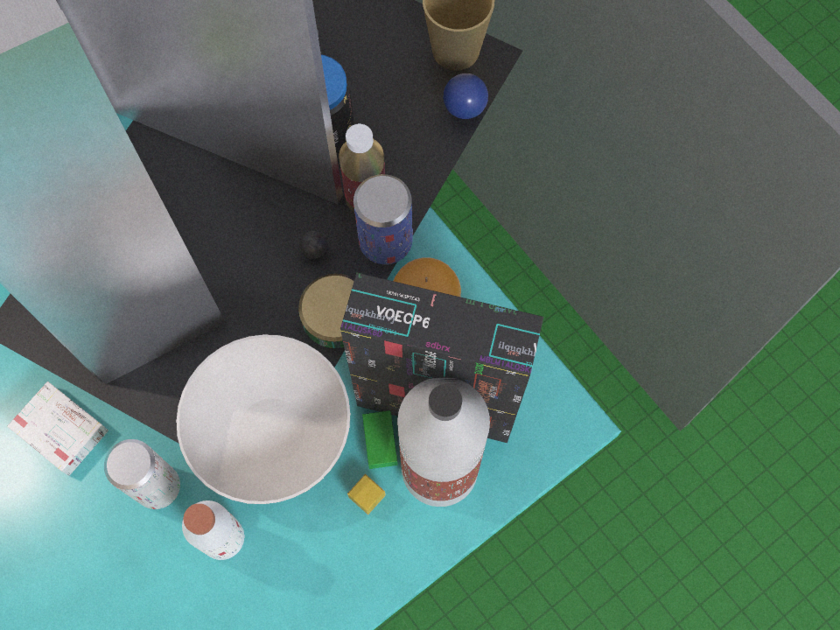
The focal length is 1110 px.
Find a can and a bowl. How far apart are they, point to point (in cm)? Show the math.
Can: at (383, 219), depth ≈ 124.3 cm
Bowl: at (262, 419), depth ≈ 128.9 cm
Gap across the image ≈ 27.0 cm
Depth gap = 128.9 − 124.3 = 4.6 cm
Straight-line distance = √(gap across the image² + depth gap²) = √(27.0² + 4.6²) = 27.4 cm
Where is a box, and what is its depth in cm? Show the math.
Pixel: (58, 429)
Opposite edges: (27, 403), (87, 453)
Span in pixels = √((87 − 27)² + (453 − 403)²) = 78 px
Real span ≈ 9.1 cm
Depth = focal length × real span ÷ span in pixels = 1110 × 9.1 ÷ 78 = 129.5 cm
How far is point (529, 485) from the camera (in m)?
1.269
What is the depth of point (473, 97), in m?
1.374
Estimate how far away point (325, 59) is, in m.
1.310
